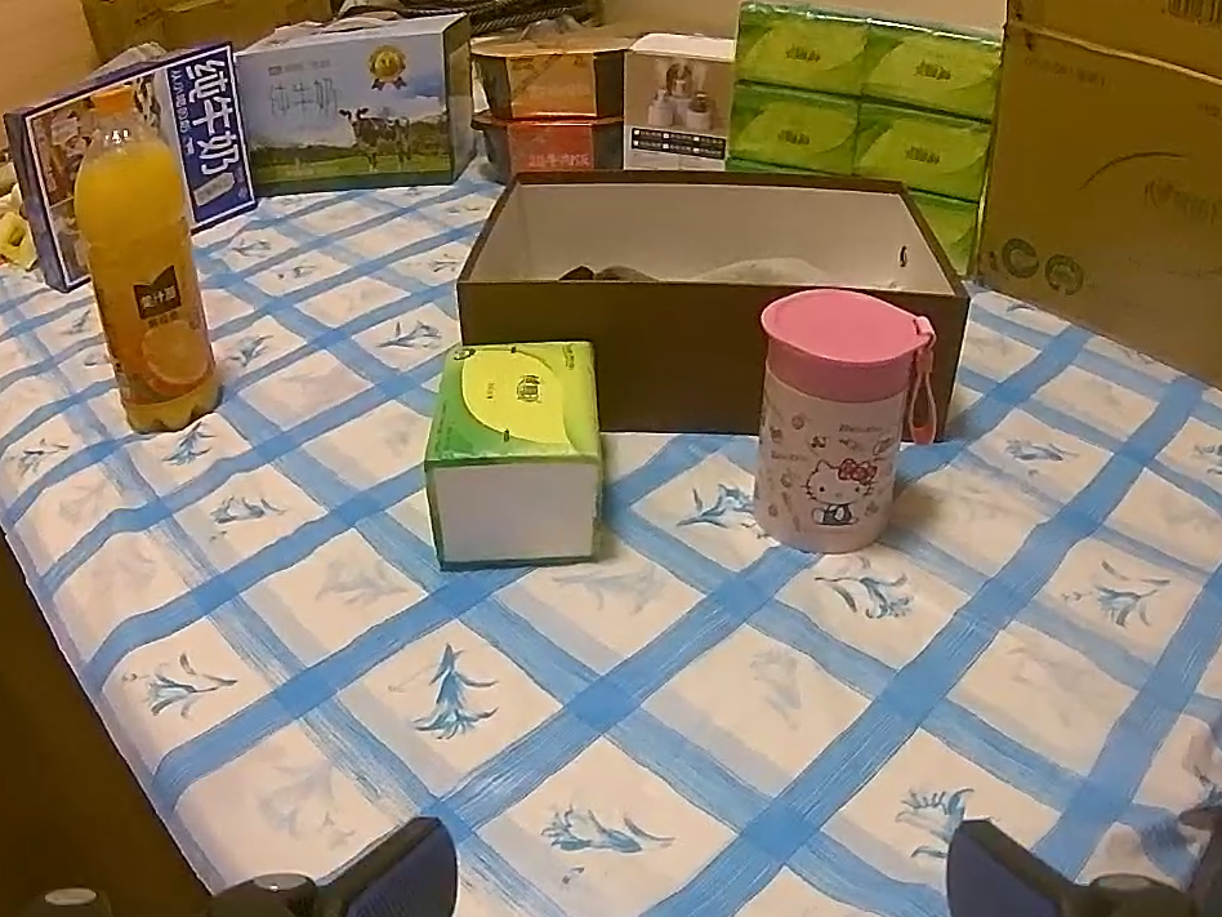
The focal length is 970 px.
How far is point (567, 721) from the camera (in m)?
0.482
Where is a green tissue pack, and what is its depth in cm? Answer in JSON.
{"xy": [517, 467], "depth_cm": 52.1}
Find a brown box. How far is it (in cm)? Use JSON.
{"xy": [1218, 124], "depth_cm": 63.4}
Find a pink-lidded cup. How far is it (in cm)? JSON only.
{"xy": [846, 363], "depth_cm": 49.9}
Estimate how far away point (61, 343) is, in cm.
78.7
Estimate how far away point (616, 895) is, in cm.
41.0
